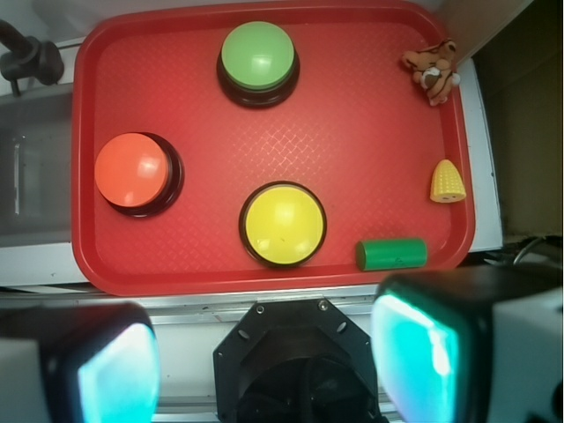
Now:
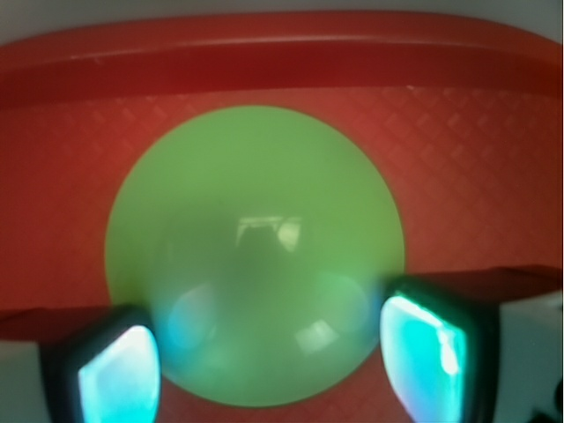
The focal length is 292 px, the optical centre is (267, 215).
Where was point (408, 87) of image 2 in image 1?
[308, 23]
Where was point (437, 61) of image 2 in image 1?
[315, 13]
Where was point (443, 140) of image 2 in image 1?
[319, 39]
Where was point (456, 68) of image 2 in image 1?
[322, 15]
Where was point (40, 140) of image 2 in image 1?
[185, 40]
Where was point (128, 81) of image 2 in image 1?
[217, 21]
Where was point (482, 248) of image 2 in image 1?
[333, 71]
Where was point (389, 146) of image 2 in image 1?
[301, 41]
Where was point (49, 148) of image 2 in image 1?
[189, 43]
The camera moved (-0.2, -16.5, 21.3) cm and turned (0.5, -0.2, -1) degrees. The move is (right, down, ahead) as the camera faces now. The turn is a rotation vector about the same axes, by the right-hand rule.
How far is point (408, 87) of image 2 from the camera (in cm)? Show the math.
Same point in image 1: (308, 23)
Lens distortion: too large to triangulate
Depth ~ 10.4 cm
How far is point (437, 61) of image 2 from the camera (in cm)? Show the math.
Same point in image 1: (315, 13)
Lens distortion: too large to triangulate
Depth ~ 9.5 cm
